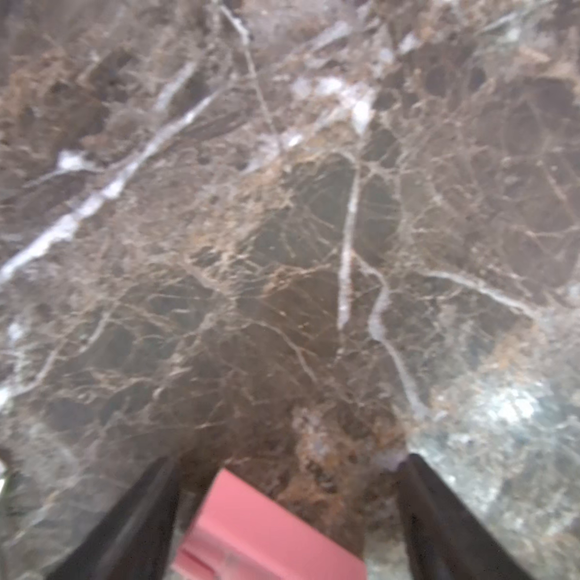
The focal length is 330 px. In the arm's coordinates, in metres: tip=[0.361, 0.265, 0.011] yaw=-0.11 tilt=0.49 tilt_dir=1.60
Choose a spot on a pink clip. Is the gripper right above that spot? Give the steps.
Pink clip: at (260, 526)
Where the gripper would land: (285, 469)
Offset right in the picture: about -0.006 m
Offset up in the picture: about -0.009 m
Picture right, in the arm's axes = (cos(yaw), sin(yaw)) = (cos(-0.11), sin(-0.11)) = (0.994, -0.110)
Picture up, in the arm's axes = (-sin(yaw), cos(yaw)) = (0.110, 0.994)
Move = offset right * picture right + offset up * picture up = -0.006 * (0.994, -0.110) + (-0.009) * (0.110, 0.994) = (-0.007, -0.008) m
Goal = tip + move = (0.361, 0.265) + (-0.007, -0.008) = (0.354, 0.257) m
Distance to move = sqrt((-0.007)^2 + (-0.008)^2) = 0.011 m
Lined up (within 0.02 m)? 0.011 < 0.02, so yes
